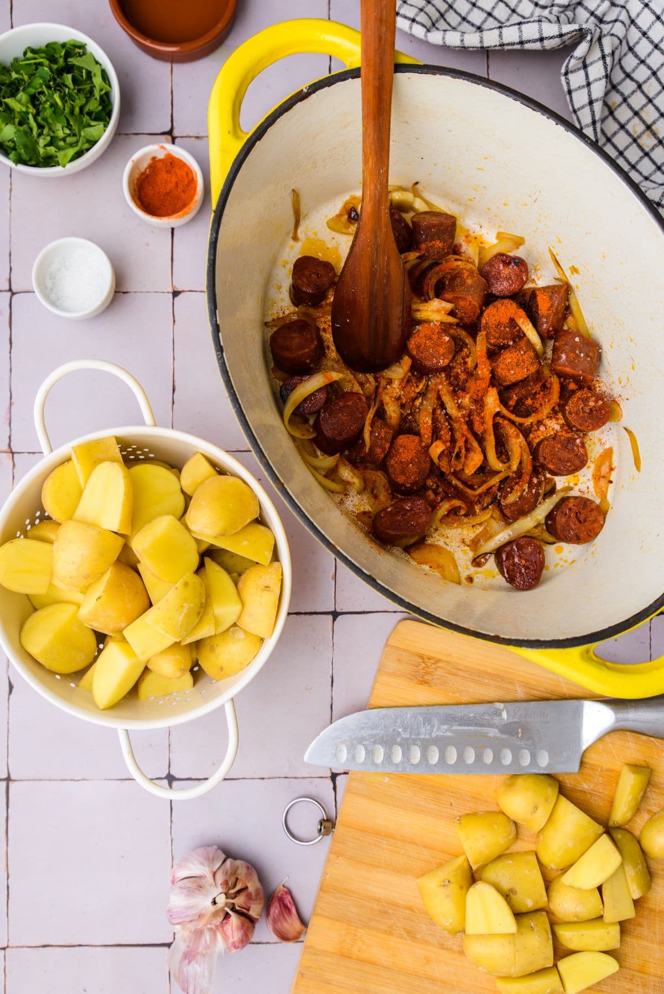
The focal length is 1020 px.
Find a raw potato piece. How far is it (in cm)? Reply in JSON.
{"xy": [447, 894], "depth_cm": 60.3}
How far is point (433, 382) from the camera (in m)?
0.613
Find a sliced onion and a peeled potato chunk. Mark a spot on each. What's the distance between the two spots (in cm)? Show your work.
Sliced onion: pixel (522, 524), depth: about 60.9 cm
Peeled potato chunk: pixel (565, 835), depth: about 60.4 cm
Gap in the image plane: about 18.6 cm
Depth gap = 60.9 - 60.4 = 0.5 cm
Total distance = sqrt(gap in the image plane^2 + depth gap^2) = sqrt(18.6^2 + 0.5^2) = 18.6 cm
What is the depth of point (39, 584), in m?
0.577
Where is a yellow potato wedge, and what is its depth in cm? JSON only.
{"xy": [59, 639], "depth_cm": 57.5}
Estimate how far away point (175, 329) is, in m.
0.657
